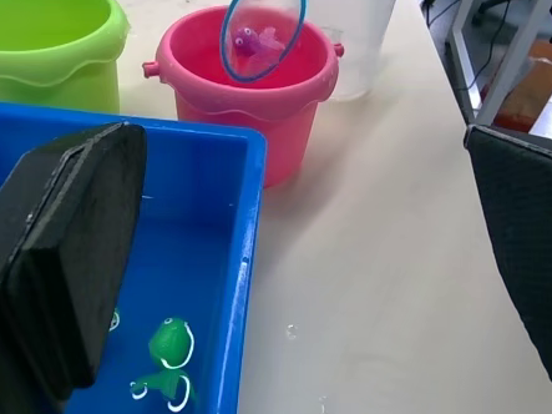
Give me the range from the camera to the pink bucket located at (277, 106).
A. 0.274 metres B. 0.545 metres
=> A
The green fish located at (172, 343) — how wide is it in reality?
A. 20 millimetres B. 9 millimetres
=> A
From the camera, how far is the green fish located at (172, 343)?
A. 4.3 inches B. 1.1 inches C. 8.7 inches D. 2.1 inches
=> C
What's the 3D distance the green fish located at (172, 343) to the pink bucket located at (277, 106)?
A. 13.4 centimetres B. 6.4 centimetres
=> A
